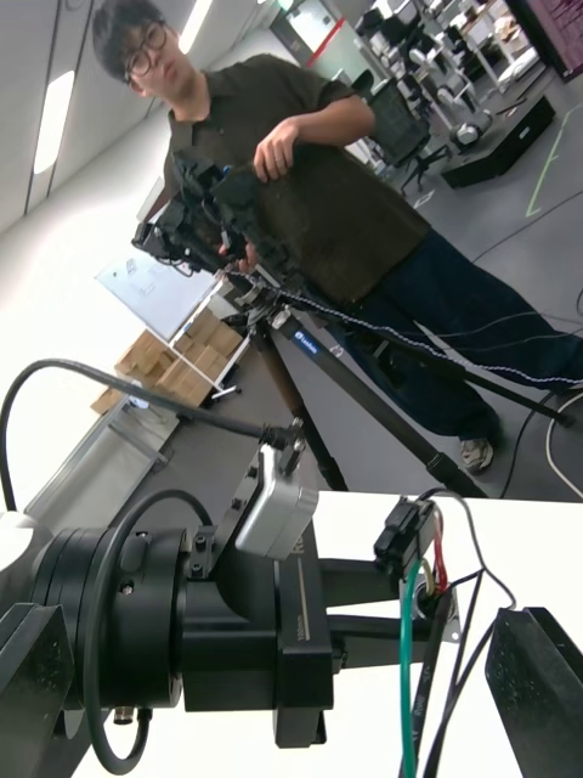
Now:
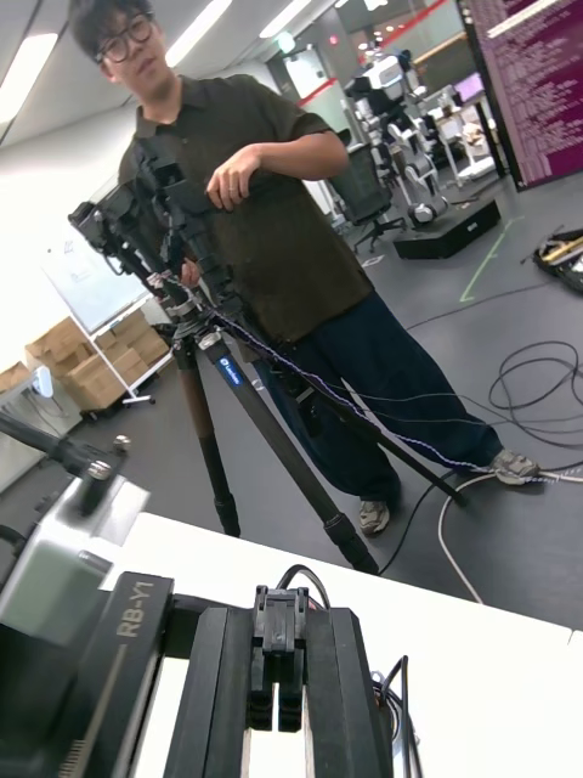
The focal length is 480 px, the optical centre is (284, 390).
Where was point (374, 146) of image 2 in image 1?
[399, 79]
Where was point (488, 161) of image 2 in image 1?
[530, 53]
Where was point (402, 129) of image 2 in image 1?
[425, 51]
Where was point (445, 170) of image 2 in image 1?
[482, 80]
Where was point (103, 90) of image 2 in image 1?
[127, 108]
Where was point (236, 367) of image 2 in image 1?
[311, 338]
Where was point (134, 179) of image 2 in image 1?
[181, 190]
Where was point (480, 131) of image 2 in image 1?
[514, 23]
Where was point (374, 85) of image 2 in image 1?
[385, 15]
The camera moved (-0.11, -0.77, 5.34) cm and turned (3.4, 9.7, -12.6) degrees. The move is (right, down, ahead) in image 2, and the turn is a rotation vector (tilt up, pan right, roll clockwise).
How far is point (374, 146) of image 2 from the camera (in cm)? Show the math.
Same point in image 1: (399, 79)
Lens distortion: small
Without the rotation = (399, 79) rotated by (-3.4, -9.7, 12.6) degrees = (371, 149)
Parallax in x = 371 - 374 = -3 px, too small to triangulate
Depth by eye ~ 396.7 cm
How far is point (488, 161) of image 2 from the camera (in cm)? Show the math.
Same point in image 1: (530, 53)
Lens distortion: small
Without the rotation = (530, 53) rotated by (-3.4, -9.7, 12.6) degrees = (485, 163)
Parallax in x = 485 - 488 = -3 px, too small to triangulate
Depth by eye ~ 434.6 cm
